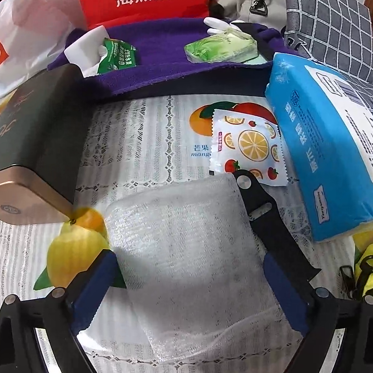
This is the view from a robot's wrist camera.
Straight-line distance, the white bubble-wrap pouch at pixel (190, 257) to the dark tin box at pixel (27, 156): 11.1 cm.
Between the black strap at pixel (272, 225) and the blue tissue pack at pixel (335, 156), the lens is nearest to the blue tissue pack.
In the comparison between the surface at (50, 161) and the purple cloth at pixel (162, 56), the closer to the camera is the surface at (50, 161).
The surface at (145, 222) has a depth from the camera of 12.2 cm.
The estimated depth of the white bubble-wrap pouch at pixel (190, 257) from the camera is 11.1 cm.
